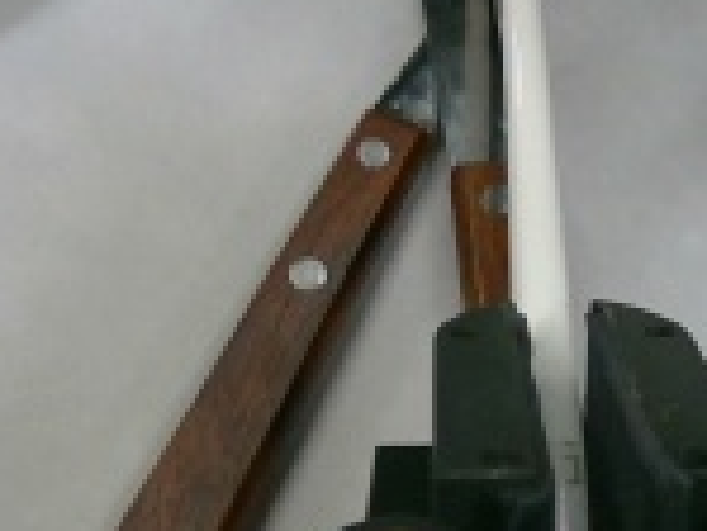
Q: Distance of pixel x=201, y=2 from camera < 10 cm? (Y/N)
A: N
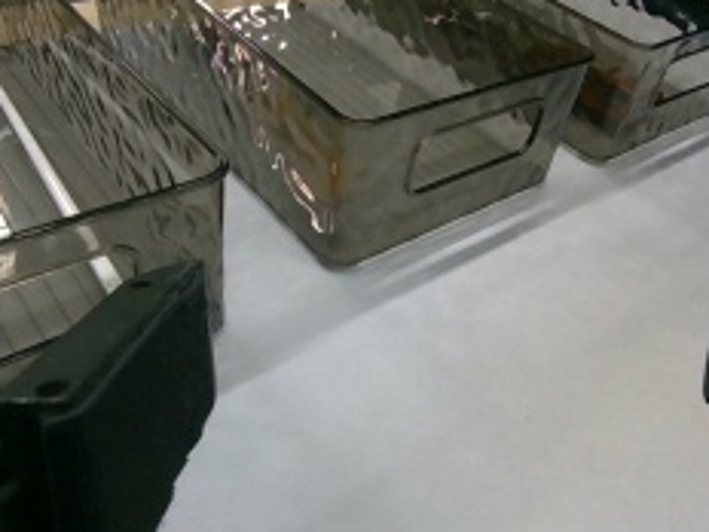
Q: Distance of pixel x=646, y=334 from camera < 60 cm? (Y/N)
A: Y
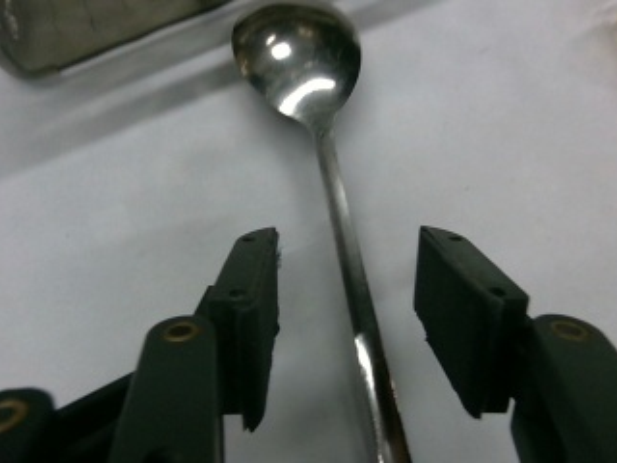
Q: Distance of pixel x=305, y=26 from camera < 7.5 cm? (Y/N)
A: N
